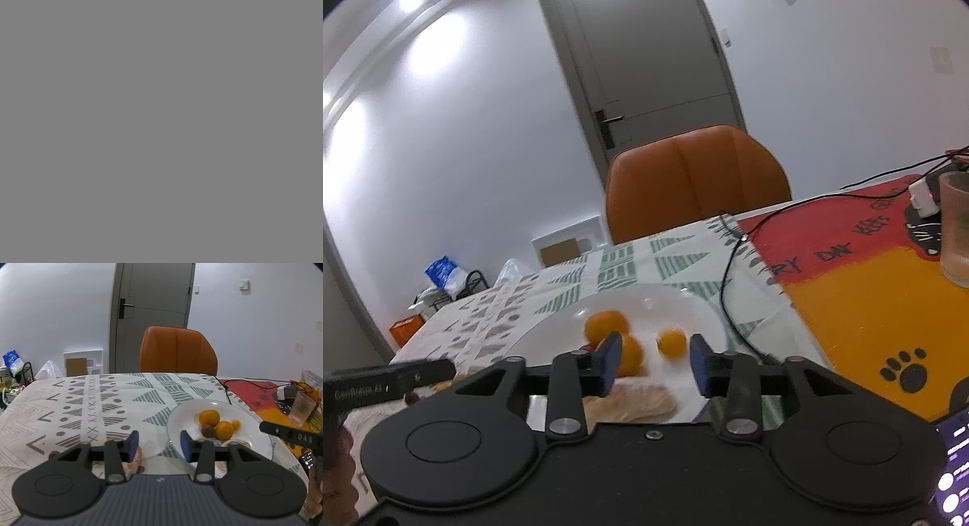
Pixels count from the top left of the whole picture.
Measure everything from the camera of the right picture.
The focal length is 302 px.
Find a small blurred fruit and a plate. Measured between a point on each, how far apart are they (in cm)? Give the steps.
Small blurred fruit: pixel (671, 343), depth ~ 23.4 cm
Plate: pixel (549, 328), depth ~ 29.2 cm
Gap across the image ~ 12.1 cm
Depth gap = 29.2 - 23.4 = 5.8 cm
Total distance = sqrt(gap across the image**2 + depth gap**2) = sqrt(12.1**2 + 5.8**2) = 13.4 cm
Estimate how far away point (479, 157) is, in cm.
153.4
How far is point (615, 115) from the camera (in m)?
1.506
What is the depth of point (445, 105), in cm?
136.1
